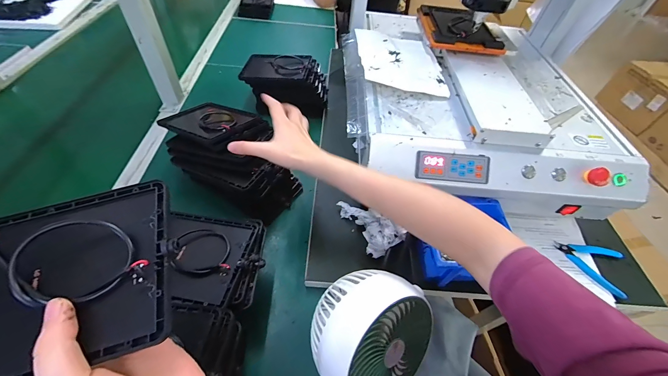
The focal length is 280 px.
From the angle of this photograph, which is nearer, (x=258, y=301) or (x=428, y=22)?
(x=258, y=301)

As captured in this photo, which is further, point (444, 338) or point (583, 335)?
point (444, 338)

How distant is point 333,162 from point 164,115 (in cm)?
55.8

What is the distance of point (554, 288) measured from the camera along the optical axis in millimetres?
243

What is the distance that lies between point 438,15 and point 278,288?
686 millimetres

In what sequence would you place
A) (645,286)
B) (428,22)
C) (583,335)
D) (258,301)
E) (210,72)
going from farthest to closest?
(210,72) > (428,22) > (645,286) > (258,301) > (583,335)

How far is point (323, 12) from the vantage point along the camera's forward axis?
1.277 m

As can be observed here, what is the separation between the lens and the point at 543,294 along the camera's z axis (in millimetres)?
240

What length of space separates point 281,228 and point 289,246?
0.136ft

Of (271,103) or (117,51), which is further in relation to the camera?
(117,51)

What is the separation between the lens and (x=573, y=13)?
0.675 metres

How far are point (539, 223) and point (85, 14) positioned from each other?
5.129ft

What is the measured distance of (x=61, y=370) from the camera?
14.6cm

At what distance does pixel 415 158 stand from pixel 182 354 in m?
0.373

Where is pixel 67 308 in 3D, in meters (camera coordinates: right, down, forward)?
(-0.158, 0.072, 0.167)

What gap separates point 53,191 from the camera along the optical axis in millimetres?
780

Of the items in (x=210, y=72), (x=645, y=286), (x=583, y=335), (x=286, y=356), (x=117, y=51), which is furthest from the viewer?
(x=117, y=51)

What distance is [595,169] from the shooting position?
443 millimetres

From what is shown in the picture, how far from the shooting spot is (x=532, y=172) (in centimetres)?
44.8

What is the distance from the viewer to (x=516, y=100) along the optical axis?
1.653 feet

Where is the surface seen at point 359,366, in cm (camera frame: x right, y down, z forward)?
(2.5, 17.9, 28.2)

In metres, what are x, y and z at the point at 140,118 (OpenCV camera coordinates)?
(-0.659, -0.236, 0.956)

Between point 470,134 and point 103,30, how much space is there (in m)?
1.250
